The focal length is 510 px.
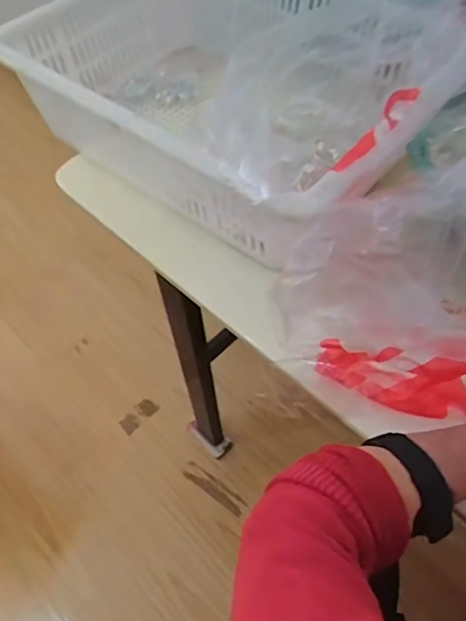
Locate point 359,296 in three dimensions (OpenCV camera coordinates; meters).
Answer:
(0.104, -0.012, 0.426)

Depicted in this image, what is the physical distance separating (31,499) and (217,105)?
1085 mm

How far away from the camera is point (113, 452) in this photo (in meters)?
1.275

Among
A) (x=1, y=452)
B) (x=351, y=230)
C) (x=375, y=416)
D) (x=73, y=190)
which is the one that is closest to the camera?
(x=351, y=230)

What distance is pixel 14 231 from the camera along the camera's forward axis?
1722mm

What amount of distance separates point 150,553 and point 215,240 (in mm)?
857

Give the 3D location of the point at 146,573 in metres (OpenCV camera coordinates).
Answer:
(-0.190, 0.572, 1.103)

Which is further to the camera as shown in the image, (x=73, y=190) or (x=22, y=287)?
(x=22, y=287)

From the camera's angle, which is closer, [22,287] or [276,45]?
[276,45]

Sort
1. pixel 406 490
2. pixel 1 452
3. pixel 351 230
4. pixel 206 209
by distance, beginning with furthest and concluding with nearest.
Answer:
pixel 1 452
pixel 206 209
pixel 351 230
pixel 406 490

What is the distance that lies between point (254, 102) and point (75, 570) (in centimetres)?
105.3

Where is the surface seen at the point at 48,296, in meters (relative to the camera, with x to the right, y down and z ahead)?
(-0.592, -0.044, 1.582)

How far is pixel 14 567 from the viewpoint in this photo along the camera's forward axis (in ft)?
3.617

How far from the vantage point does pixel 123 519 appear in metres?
1.179

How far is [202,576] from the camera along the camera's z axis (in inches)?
43.52

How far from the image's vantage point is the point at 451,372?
423 mm

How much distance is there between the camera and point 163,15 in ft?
2.501

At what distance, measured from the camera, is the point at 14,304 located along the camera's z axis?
5.068ft

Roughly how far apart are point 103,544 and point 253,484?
1.215ft

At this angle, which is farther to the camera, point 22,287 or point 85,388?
point 22,287

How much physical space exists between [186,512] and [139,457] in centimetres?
18.0

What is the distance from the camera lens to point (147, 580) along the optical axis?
1094 millimetres

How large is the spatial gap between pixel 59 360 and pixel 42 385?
0.087 metres
